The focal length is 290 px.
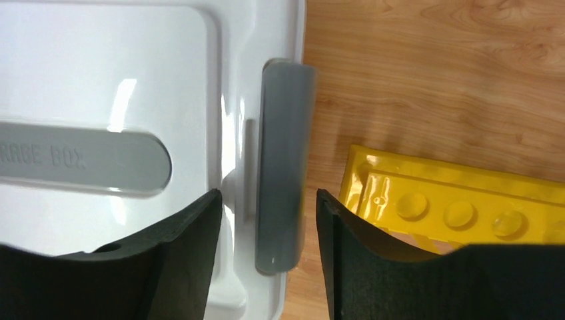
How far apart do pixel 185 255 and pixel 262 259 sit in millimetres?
58

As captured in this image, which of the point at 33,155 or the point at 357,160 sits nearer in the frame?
the point at 33,155

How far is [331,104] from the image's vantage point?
27.7cm

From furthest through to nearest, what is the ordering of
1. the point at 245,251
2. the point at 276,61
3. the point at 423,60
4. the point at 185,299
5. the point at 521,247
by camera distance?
the point at 423,60
the point at 245,251
the point at 276,61
the point at 185,299
the point at 521,247

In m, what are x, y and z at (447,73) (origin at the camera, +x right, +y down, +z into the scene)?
(0.151, -0.077, 0.256)

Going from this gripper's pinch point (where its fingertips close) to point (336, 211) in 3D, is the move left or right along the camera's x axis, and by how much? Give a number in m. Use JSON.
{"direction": "right", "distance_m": 0.027}

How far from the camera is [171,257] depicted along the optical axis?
3.14 inches

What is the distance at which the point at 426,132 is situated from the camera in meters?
0.270

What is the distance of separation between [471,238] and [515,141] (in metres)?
0.127

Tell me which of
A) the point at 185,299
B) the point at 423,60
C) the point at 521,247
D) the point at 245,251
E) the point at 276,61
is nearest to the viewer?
the point at 521,247

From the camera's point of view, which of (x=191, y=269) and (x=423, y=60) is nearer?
(x=191, y=269)

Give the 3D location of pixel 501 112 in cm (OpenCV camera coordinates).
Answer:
(20.1, -4.2, 25.7)

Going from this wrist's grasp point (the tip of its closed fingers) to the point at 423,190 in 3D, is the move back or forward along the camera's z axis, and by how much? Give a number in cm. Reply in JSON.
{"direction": "forward", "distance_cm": 4.6}

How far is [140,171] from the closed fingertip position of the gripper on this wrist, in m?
0.069

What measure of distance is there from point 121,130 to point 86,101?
23mm

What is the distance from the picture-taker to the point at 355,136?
11.05 inches

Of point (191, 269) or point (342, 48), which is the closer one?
point (191, 269)

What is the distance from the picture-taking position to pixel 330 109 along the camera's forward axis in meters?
0.278

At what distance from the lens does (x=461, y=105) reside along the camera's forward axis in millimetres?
261

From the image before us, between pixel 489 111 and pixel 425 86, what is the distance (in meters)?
0.062

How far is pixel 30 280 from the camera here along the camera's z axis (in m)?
0.039

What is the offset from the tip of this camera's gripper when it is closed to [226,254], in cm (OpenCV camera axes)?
(-2.3, 3.2, 0.3)

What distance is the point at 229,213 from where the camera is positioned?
0.147 metres

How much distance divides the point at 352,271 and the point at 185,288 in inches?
2.11

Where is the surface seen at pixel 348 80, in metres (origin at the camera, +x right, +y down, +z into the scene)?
(0.064, -0.074, 0.270)

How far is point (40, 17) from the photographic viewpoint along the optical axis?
0.450 feet

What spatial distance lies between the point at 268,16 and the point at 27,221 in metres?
0.175
